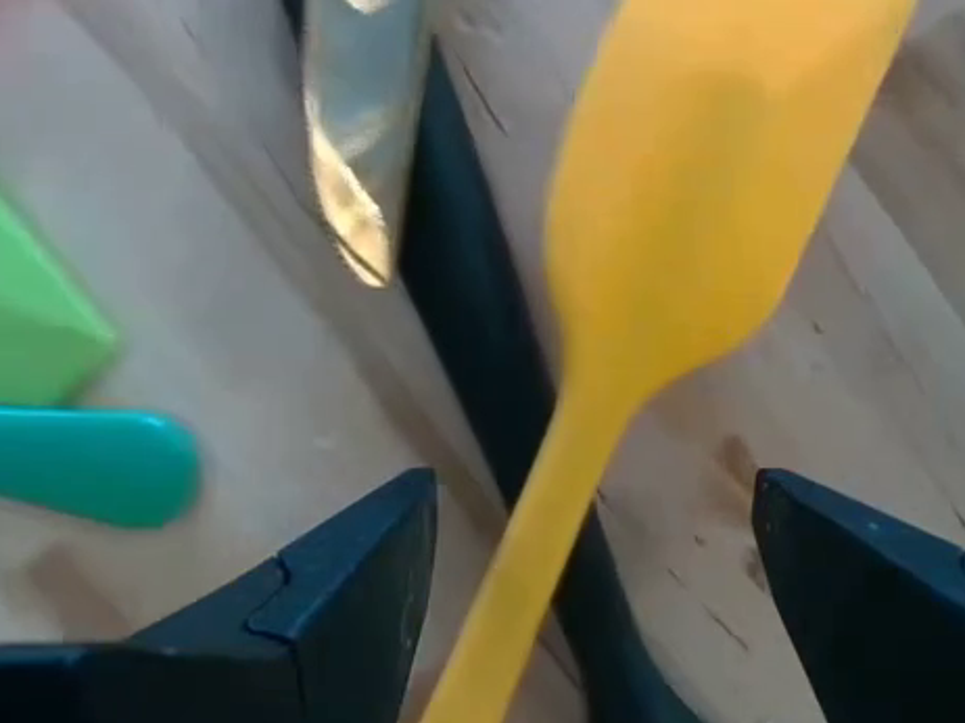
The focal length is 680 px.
### Suppose the left side of the image were blacked out. Would the teal handle be hidden? Format: JSON
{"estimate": "yes"}

### To push the teal handle off the farther of the photo's left and right edges, which side of it do I poke, right or left? Format: JSON
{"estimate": "left"}

